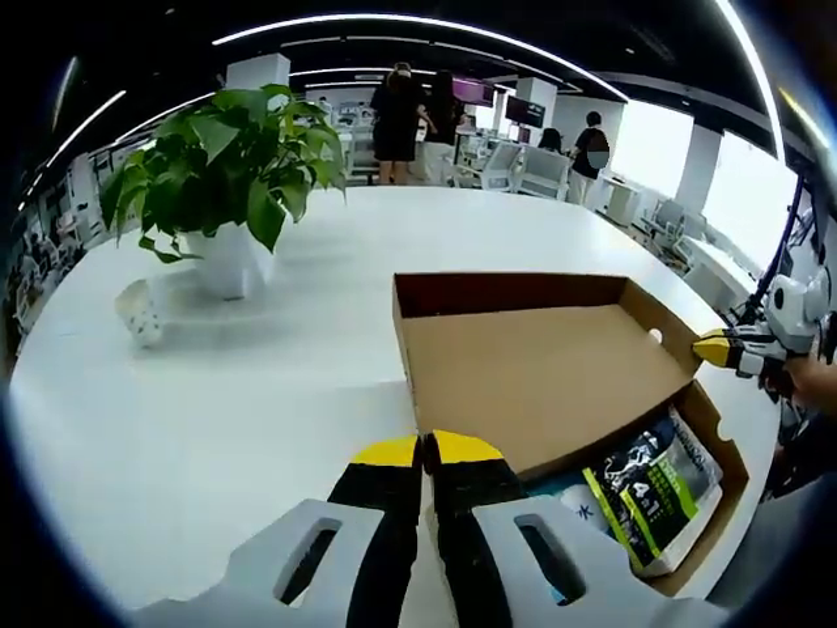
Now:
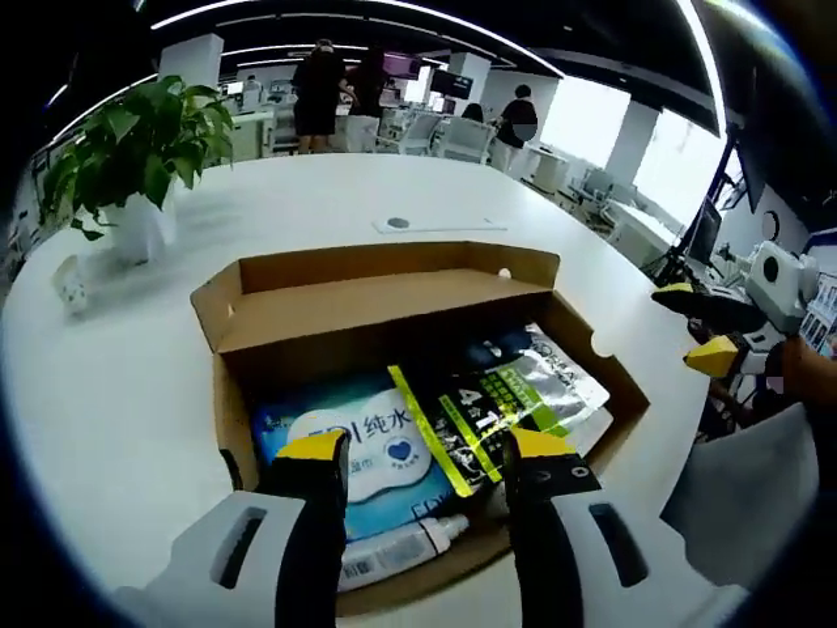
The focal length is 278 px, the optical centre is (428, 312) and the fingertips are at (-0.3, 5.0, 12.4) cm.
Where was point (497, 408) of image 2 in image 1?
[659, 497]
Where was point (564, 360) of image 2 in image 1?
[696, 445]
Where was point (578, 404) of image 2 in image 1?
[706, 486]
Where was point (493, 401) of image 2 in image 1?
[657, 491]
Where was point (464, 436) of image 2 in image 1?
[639, 525]
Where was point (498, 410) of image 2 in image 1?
[660, 499]
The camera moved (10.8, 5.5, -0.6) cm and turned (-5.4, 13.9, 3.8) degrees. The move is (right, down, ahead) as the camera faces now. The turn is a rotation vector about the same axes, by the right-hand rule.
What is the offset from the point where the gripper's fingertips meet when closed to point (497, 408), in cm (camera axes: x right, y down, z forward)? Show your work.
Same point in image 1: (659, 497)
Lens distortion: too large to triangulate
Depth by eye ≈ 18.2 cm
Right of the camera ≈ 4.8 cm
Down from the camera ≈ 6.7 cm
Offset = (right, down, depth) - fingertips = (4.8, 6.7, 18.2) - (-0.3, 5.0, 12.4) = (5.1, 1.7, 5.8) cm
If I closed now, would that point be between the fingertips? no
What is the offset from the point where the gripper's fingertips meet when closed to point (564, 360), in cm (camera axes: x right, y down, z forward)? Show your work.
Same point in image 1: (696, 445)
Lens distortion: too large to triangulate
Depth by eye ≈ 22.8 cm
Right of the camera ≈ 12.3 cm
Down from the camera ≈ 4.3 cm
Offset = (right, down, depth) - fingertips = (12.3, 4.3, 22.8) - (-0.3, 5.0, 12.4) = (12.6, -0.7, 10.4) cm
If I closed now, would that point be between the fingertips? no
